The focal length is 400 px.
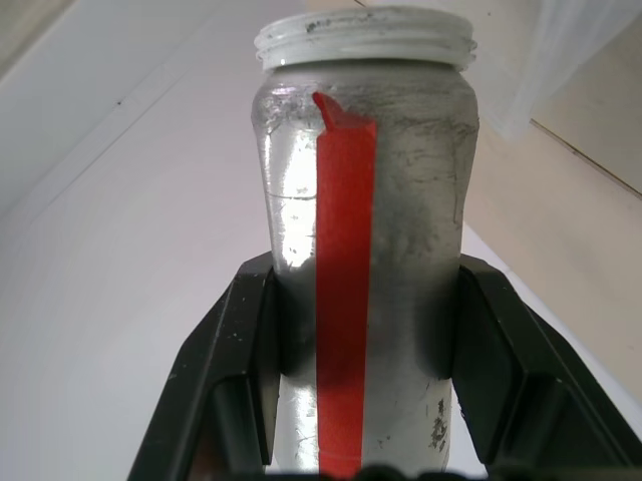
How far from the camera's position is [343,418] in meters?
0.081

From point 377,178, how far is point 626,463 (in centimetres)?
5.3

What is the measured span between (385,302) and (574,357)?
0.031 meters

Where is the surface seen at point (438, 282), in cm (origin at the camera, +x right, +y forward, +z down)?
(2.2, 7.4, 0.7)

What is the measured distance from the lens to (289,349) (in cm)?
8.2

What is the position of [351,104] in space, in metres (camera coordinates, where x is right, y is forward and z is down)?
(0.005, 0.063, -0.022)

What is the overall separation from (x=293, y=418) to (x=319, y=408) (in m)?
0.011

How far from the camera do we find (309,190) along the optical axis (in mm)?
67

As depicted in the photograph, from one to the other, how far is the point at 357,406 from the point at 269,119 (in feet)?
0.190

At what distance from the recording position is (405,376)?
7.8cm

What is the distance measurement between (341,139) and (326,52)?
0.014m

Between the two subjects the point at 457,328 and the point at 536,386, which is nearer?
the point at 536,386

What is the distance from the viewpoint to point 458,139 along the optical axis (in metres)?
0.069

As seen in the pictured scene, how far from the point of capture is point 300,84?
2.54 inches

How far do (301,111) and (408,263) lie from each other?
32 millimetres

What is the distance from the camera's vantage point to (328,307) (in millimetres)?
71

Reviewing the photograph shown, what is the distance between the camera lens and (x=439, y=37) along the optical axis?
0.064 metres

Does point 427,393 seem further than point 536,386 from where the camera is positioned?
Yes

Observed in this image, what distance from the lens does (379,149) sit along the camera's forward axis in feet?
0.209

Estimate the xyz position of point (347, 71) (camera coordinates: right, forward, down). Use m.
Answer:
(0.004, 0.063, -0.027)
